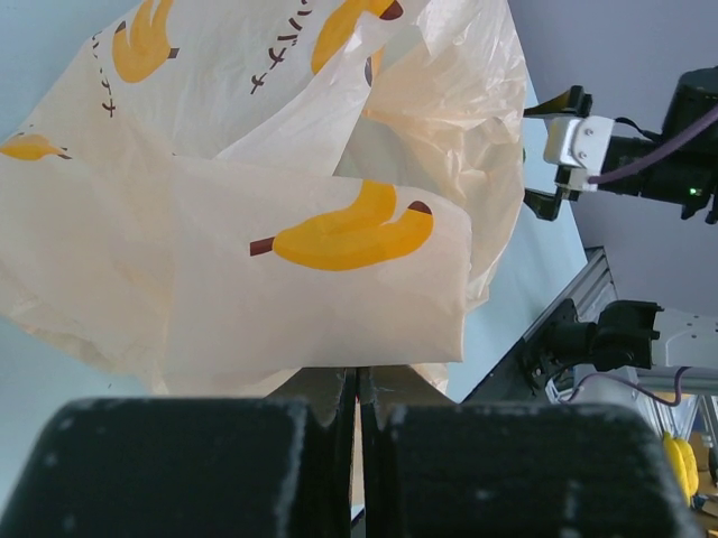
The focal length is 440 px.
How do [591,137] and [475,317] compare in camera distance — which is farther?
[475,317]

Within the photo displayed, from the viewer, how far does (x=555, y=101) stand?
1.537ft

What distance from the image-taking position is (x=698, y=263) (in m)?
0.784

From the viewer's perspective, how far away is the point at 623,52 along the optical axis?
2.411ft

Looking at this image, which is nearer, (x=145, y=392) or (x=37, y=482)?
(x=37, y=482)

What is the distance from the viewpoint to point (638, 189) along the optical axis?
0.433 m

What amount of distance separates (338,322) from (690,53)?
33.81 inches

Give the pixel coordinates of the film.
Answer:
(314, 235)

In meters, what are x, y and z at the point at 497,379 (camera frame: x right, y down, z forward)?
(0.178, 0.141, 0.578)

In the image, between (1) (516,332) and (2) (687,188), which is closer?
(2) (687,188)

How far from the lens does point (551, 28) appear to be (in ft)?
2.589

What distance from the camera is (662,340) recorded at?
0.537 meters

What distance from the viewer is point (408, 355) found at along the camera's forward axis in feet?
0.327

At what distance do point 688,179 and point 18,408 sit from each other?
55.6 cm

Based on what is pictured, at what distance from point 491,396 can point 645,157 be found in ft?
1.070

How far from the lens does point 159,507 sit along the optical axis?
30 mm

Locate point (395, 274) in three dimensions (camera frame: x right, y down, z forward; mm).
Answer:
(7, 0, 98)
